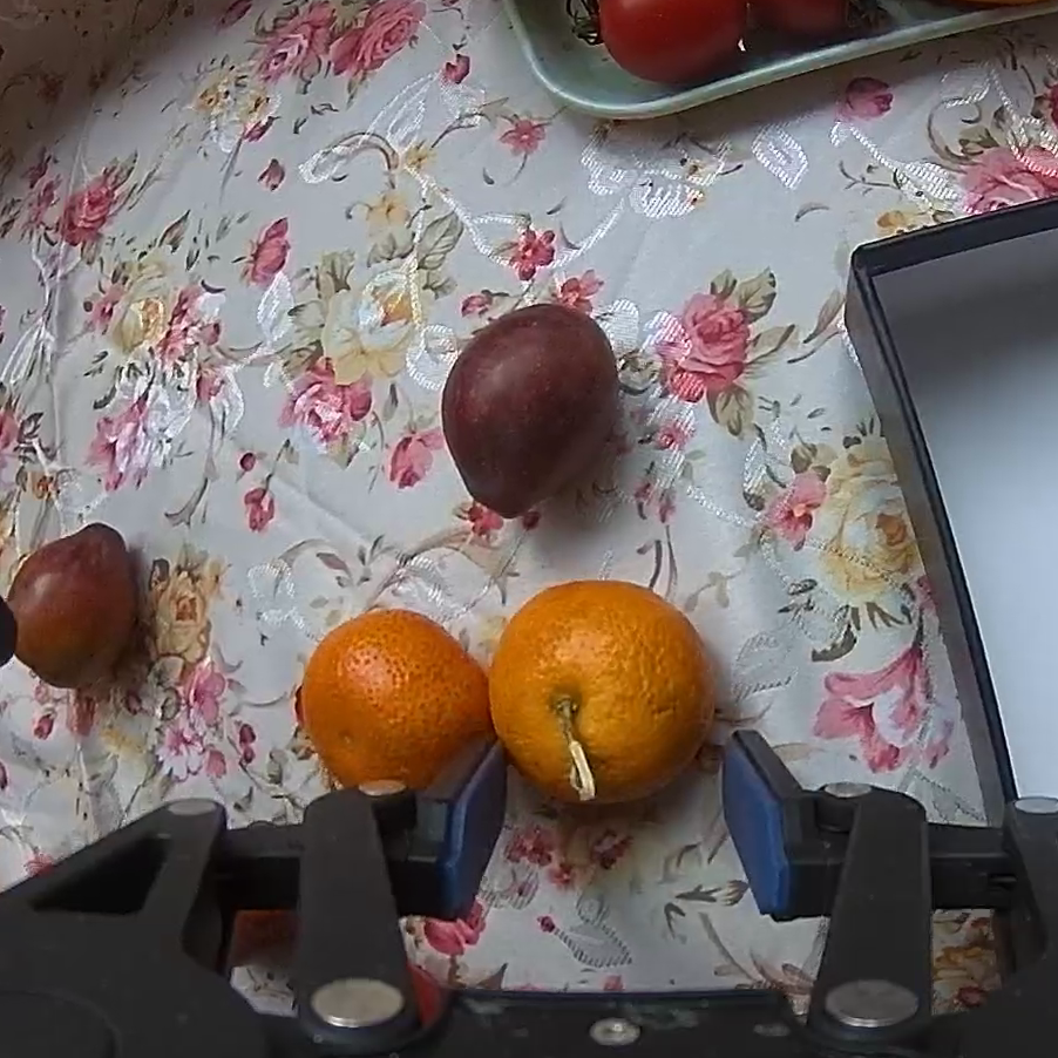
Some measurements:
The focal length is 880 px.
Were the tangerine seen at (391, 698) and the mandarin seen at (598, 671) swapped, would the camera then see the mandarin seen at (598, 671) to the right or left of the tangerine seen at (391, 698)?
Options: right | left
-> left
Sliding the mandarin seen at (598, 671) straight sideways in the image until it meets the tangerine seen at (391, 698), which direction would it travel: right or left?
Options: right | left
-> left
